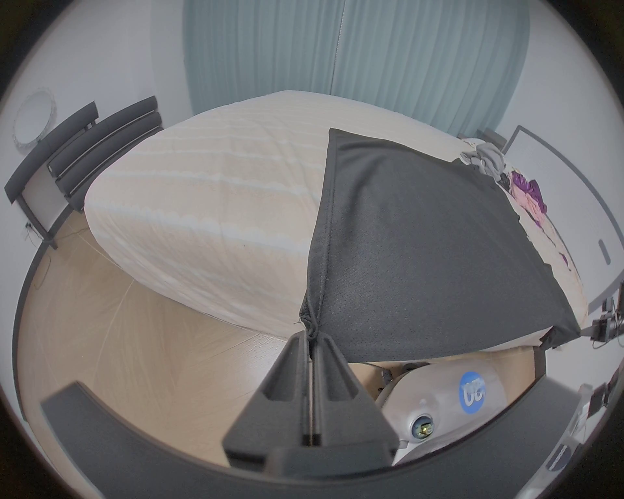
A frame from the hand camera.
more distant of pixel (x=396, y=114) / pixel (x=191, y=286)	Pixel (x=396, y=114)
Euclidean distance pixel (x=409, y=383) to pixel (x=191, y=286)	0.432 metres
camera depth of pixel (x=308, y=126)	0.365 metres
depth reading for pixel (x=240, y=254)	0.167 metres
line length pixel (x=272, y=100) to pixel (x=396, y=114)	0.778 metres
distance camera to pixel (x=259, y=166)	0.227 metres
